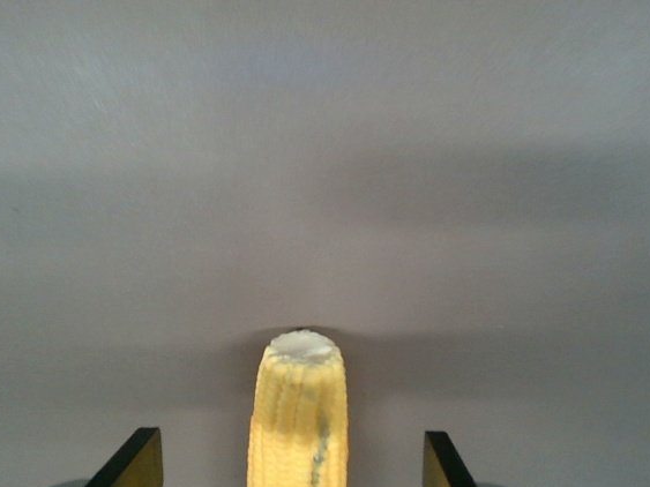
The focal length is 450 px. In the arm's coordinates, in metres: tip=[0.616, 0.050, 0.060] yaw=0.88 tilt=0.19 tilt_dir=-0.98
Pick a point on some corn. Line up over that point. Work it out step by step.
Corn: pixel (298, 443)
Spot straight below the gripper: (303, 402)
Error right in the picture ≈ -0.003 m
Error up in the picture ≈ -0.019 m
Picture right, in the arm's axes = (cos(yaw), sin(yaw)) = (cos(0.88), sin(0.88)) = (0.637, 0.771)
Picture up, in the arm's axes = (-sin(yaw), cos(yaw)) = (-0.771, 0.637)
Move = error right × picture right + error up × picture up = -0.003 × (0.637, 0.771) + (-0.019) × (-0.771, 0.637) = (0.013, -0.014) m
Target = tip + move = (0.616, 0.050) + (0.013, -0.014) = (0.629, 0.036) m
Length of the move = √(0.013² + (-0.014)²) = 0.019 m
Already lined up (within 0.02 m)? 0.019 < 0.02, so yes
